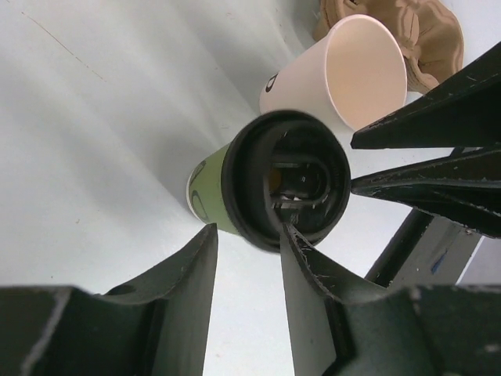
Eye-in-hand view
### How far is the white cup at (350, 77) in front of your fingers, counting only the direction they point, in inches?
6.6 inches more.

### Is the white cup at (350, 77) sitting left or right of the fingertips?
Right, I think.

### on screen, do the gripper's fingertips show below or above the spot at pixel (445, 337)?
The gripper's fingertips appear above the spot at pixel (445, 337) in the photo.

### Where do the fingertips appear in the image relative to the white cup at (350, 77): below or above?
The fingertips appear below the white cup at (350, 77) in the image.

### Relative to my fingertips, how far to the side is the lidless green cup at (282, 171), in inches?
Should be 0.8 inches to the right.

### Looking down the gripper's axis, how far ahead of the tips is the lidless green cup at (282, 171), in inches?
The lidless green cup at (282, 171): 1.7 inches.

